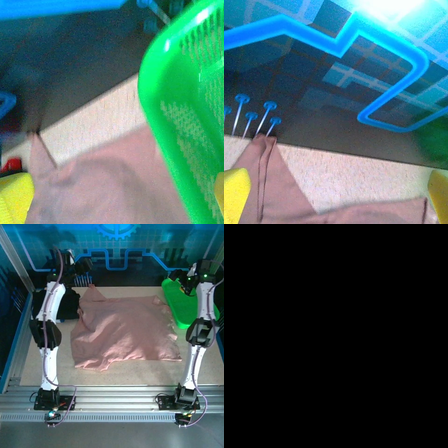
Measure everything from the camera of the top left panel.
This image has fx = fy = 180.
Of the two, the pink cloth at 110,186 and point 79,168, the one nearest the camera is the pink cloth at 110,186.
Of the two, point 201,66 and point 130,145, the one nearest the camera is point 201,66.
From the viewpoint of this photo, point 168,100 is 21.6cm away.
The scene depth at point 56,30 is 21.6cm.
The scene depth at point 188,49 is 21.0cm.
The direct distance between point 168,100 and the pink cloth at 110,186 works out to 23.2cm.
Judging by eye, point 159,80 is 21.3cm from the camera.
Taking depth into account, point 130,145 and point 56,30 are 22.4cm apart.
